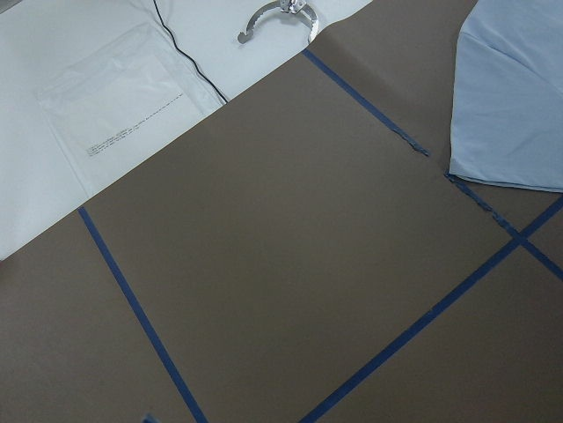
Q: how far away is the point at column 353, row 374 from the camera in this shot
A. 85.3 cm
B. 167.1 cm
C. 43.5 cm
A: C
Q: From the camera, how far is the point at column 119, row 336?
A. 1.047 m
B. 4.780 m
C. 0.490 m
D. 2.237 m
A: C
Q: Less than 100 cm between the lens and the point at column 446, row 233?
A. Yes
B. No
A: A
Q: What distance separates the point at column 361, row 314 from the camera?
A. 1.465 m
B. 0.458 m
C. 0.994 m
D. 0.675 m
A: B
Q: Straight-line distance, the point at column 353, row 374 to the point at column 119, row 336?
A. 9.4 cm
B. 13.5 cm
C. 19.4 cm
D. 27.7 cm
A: D
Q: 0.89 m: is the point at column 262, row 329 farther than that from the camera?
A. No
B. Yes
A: A
